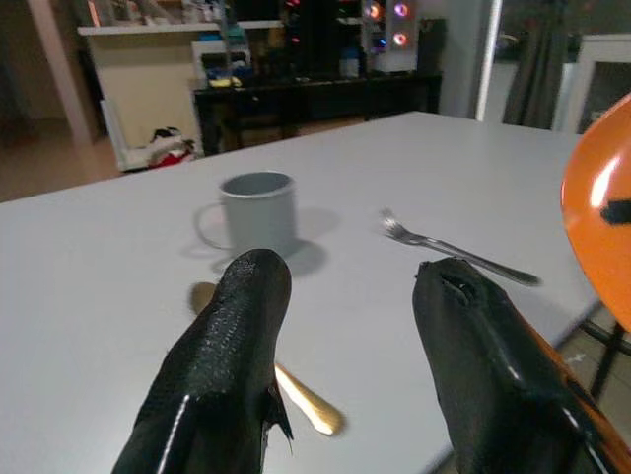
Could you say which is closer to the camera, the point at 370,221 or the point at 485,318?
the point at 485,318

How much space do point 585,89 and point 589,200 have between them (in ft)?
4.20

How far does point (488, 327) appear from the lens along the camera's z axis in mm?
68

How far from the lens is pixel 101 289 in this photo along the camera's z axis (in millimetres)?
402

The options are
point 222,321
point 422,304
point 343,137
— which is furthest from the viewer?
point 343,137

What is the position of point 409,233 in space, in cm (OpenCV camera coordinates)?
(10.7, -0.6, 47.3)

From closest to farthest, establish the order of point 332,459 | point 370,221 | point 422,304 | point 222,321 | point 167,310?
point 222,321 → point 422,304 → point 332,459 → point 167,310 → point 370,221

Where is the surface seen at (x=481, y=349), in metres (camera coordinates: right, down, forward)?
(0.027, 0.018, 0.067)

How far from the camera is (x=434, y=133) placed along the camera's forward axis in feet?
3.02

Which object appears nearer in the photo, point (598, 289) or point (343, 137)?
point (598, 289)

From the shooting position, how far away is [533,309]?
0.34 metres

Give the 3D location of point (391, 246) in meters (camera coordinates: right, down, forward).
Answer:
(0.082, 0.009, 0.452)

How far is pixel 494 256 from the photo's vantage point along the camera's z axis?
426 mm

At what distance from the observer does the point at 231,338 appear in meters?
0.06

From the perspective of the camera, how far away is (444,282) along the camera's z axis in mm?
81

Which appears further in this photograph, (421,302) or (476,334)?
(421,302)

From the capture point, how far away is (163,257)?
0.45 metres

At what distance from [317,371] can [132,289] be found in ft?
0.71

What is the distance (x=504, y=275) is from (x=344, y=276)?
155 mm

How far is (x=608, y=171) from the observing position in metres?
0.28

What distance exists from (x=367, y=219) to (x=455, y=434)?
447mm

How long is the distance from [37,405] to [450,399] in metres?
0.31

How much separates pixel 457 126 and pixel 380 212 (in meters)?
0.55
